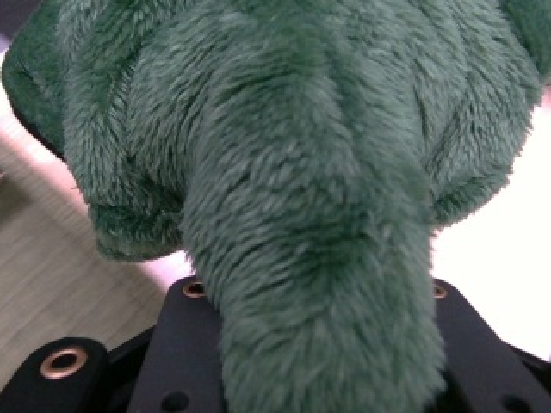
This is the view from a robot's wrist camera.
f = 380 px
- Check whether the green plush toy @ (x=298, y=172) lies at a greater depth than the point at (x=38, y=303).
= no
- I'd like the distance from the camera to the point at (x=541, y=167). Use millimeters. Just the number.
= 331
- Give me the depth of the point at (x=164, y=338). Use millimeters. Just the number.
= 70
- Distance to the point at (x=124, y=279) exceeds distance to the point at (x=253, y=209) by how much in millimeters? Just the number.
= 209
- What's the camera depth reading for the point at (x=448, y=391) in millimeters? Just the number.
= 62
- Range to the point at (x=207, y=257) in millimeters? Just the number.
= 70
